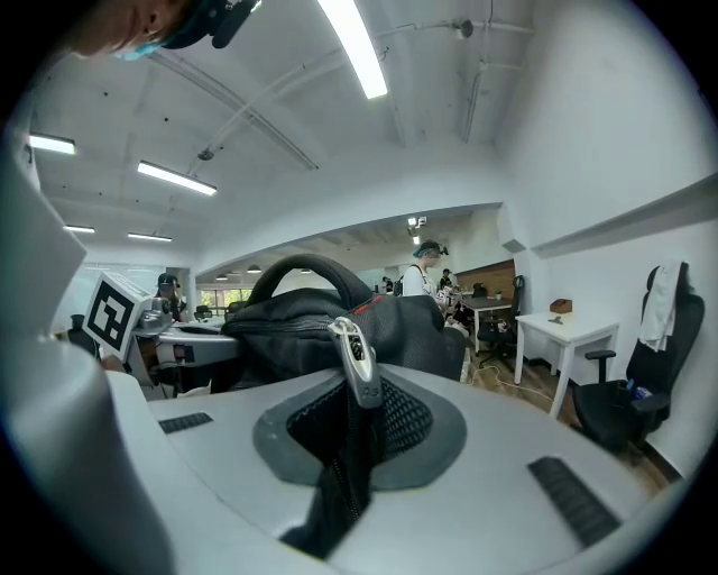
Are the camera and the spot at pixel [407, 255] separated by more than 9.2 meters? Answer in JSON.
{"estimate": false}
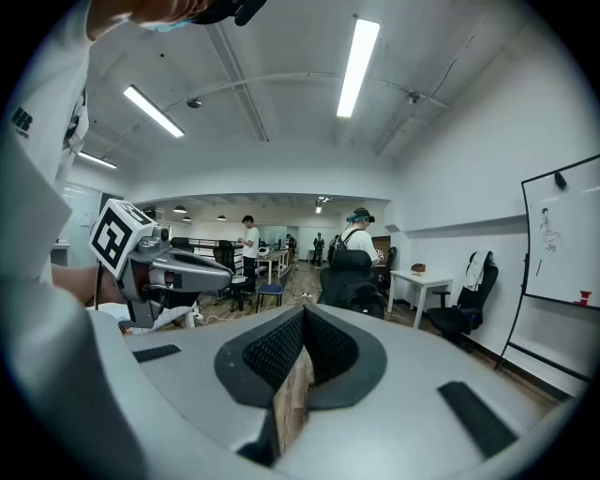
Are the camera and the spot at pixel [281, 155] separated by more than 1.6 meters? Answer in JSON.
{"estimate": true}
